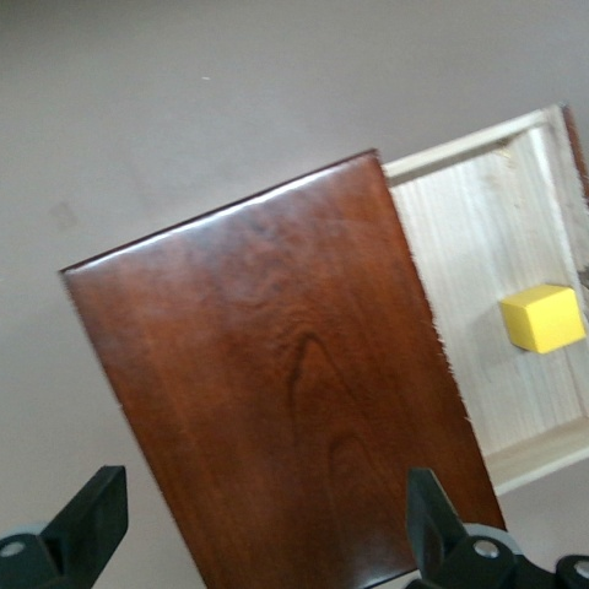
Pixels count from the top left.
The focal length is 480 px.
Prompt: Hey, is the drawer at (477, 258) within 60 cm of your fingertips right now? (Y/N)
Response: Y

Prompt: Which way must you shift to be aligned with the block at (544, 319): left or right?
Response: right

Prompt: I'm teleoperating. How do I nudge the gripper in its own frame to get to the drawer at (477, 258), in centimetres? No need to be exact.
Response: right: 19 cm, up: 8 cm, forward: 31 cm

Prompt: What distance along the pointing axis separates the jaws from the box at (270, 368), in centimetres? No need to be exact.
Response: 21 cm

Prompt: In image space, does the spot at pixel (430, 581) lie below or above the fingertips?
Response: below

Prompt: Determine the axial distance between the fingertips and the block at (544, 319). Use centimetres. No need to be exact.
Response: 27 cm

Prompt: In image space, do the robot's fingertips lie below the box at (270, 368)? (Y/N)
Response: Y

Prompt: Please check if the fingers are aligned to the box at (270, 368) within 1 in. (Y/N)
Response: Y

